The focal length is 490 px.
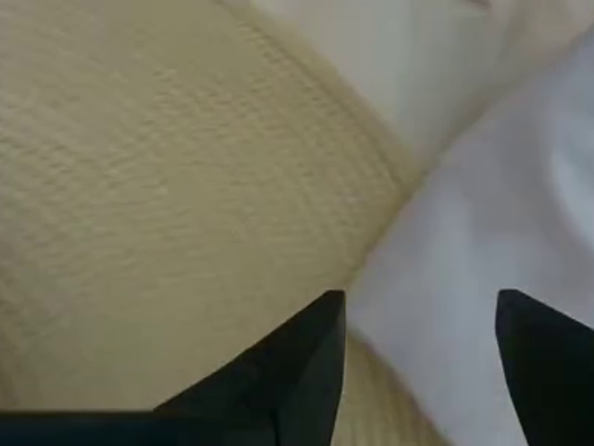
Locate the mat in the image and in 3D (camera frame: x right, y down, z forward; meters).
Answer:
(114,175), at (-0.053, -0.014, 0.156)

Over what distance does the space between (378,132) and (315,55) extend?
3.7cm

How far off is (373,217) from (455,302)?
39 mm

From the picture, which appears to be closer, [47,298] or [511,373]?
[511,373]

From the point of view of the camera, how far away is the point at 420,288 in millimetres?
153

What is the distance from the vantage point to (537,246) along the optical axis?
0.16 m

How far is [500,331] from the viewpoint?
9.8 centimetres

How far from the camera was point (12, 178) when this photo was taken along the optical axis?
0.499 feet

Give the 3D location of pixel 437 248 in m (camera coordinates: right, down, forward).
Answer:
(0.047, 0.008, 0.158)

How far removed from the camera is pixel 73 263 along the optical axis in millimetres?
147

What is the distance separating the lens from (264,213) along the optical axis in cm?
15.8

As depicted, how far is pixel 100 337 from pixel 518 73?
17.8 cm

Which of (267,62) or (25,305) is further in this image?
(267,62)

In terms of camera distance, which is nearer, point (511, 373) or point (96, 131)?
point (511, 373)

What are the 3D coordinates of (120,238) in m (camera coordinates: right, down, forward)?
(-0.050, 0.005, 0.150)

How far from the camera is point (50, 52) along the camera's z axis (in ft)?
0.54

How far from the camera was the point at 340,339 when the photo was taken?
0.297ft

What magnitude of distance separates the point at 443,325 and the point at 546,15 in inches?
5.89
